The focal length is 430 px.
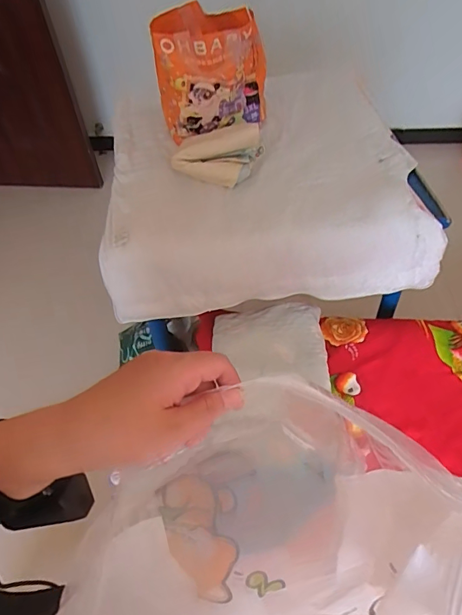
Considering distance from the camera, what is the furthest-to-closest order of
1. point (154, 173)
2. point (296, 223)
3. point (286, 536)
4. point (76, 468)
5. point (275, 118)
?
point (275, 118) → point (154, 173) → point (296, 223) → point (286, 536) → point (76, 468)

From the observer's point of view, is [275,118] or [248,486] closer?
[248,486]

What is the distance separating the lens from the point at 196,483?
82.2 cm

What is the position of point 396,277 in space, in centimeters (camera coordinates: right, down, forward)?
(35.7, -6.4, 93.7)

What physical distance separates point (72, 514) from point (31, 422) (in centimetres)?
8.5

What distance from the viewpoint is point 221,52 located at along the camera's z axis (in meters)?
0.93

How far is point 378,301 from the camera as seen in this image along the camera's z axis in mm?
1144

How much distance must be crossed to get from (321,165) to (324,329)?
399 millimetres

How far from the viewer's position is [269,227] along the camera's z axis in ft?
2.87

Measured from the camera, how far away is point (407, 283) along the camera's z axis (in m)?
0.94

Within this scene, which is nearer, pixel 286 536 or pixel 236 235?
pixel 286 536

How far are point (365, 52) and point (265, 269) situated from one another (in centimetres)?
84.3

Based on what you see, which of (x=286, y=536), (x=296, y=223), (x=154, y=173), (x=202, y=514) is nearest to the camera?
(x=286, y=536)

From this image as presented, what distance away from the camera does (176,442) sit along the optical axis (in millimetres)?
280

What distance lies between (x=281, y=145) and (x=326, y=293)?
1.352 ft

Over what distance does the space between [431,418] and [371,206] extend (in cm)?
48.2

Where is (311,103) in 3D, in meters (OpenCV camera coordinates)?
(0.231, -0.591, 1.246)

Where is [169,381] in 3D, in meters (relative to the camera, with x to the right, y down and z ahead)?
(-0.042, 0.050, 0.285)

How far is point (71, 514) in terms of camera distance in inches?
12.45

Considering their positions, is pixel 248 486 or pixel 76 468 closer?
pixel 76 468

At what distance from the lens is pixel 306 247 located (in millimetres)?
893

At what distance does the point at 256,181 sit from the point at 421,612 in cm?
83.1

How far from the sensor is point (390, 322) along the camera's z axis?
43.20 inches
